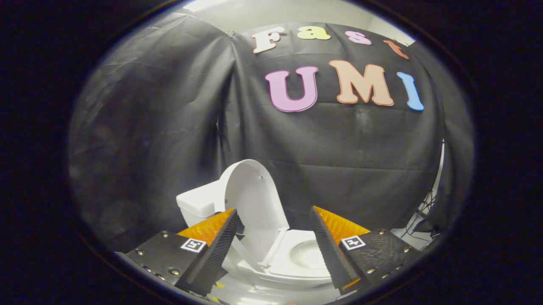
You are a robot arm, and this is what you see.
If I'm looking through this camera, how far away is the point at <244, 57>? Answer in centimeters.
Along the camera's viewing axis, the point at <244, 57> is 82.6 cm out.
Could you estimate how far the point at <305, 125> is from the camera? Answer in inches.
The point at <305, 125> has a depth from the camera of 30.3 in.
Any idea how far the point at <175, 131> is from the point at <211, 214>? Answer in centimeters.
From the point at <175, 131> to the point at <211, 214> it is 51.4 cm.
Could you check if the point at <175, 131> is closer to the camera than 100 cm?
Yep
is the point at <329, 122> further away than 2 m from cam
Nope
